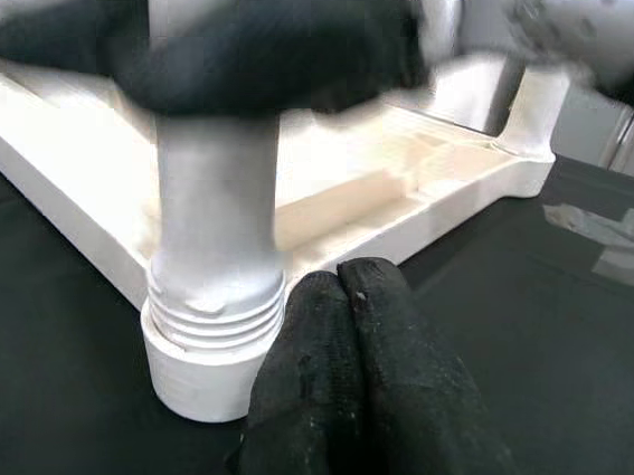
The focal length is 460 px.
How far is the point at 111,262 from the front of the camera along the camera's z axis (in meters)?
0.213

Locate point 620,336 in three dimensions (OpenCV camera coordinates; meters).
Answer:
(0.164, 0.054, 0.249)

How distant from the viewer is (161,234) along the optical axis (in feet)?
0.474

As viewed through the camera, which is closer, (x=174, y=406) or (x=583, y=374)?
(x=174, y=406)

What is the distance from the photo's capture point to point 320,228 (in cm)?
26.2

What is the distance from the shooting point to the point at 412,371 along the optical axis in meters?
0.060

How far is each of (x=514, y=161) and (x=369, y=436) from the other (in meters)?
0.373

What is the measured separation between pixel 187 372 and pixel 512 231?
26.7cm

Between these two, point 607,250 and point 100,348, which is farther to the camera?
point 607,250

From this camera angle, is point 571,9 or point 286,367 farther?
point 571,9

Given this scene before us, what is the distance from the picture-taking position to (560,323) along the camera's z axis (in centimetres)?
25.4

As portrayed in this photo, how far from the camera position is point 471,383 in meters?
0.062

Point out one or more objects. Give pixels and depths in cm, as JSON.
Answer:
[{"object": "threaded socket", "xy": [216, 335], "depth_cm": 14.8}]

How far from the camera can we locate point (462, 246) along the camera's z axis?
30.7cm

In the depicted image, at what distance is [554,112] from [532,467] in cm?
30.5

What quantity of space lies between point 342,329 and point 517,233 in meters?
0.304

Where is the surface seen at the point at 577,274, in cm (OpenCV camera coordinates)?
(17.0, 2.4, 30.0)

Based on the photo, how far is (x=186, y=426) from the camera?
0.169m
